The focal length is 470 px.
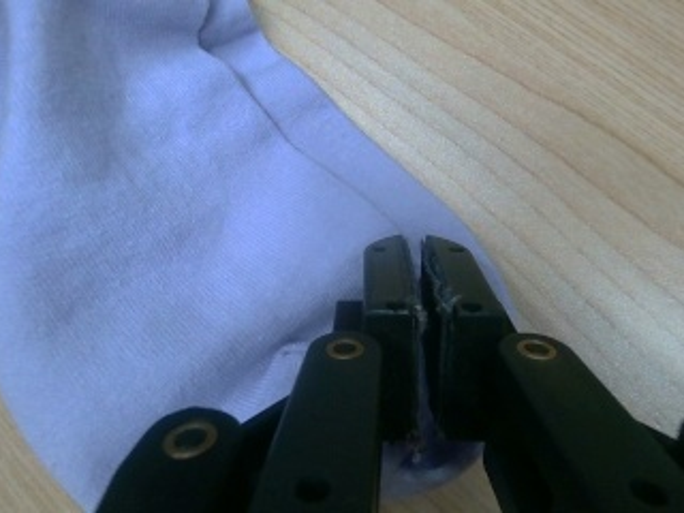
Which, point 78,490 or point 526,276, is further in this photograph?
point 526,276

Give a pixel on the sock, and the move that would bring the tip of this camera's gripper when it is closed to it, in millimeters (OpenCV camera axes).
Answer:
(129, 214), offset (-61, -15, -10)

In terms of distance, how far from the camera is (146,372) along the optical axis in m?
0.095

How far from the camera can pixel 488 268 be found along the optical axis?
115 mm

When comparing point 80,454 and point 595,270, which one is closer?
point 80,454

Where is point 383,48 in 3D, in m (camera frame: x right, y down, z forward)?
(0.012, -0.061, 0.134)

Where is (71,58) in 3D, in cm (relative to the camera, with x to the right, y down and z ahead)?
(-5.9, -4.3, 10.4)

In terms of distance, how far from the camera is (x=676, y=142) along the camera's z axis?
11.8 cm

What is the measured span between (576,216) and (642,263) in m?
0.020

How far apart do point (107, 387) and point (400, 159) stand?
86 millimetres

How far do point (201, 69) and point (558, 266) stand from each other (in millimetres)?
101

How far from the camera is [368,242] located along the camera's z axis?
0.325ft

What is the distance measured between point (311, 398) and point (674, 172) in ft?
0.374

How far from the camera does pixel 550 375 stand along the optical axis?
0.207ft

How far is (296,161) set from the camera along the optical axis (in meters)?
0.109

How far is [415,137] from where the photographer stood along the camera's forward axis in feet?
0.414

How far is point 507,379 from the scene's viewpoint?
6.6 cm

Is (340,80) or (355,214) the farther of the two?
(340,80)
